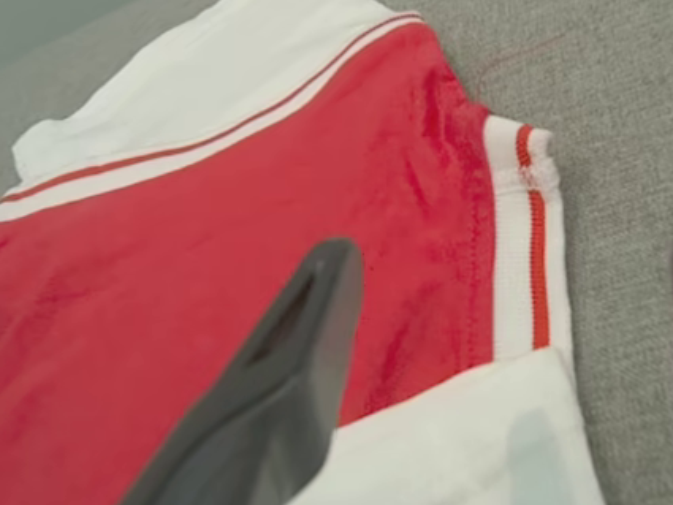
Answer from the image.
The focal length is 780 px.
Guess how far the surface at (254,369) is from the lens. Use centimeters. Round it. Maybe 9 centimeters.
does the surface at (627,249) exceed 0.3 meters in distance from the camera no
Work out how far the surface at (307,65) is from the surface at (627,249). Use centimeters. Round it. About 13 centimeters apart.
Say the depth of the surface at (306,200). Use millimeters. Depth: 207 millimeters.
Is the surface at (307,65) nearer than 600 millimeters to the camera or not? yes
